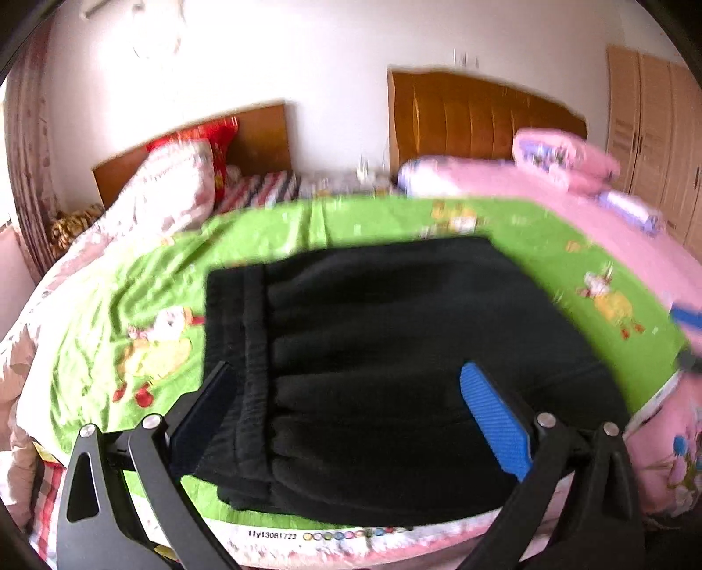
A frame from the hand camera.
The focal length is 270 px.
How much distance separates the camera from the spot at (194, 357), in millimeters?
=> 233 millimetres
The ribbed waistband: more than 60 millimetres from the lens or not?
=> yes
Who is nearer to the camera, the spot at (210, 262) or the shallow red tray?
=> not in frame
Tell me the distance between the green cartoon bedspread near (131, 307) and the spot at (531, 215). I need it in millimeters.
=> 771 millimetres
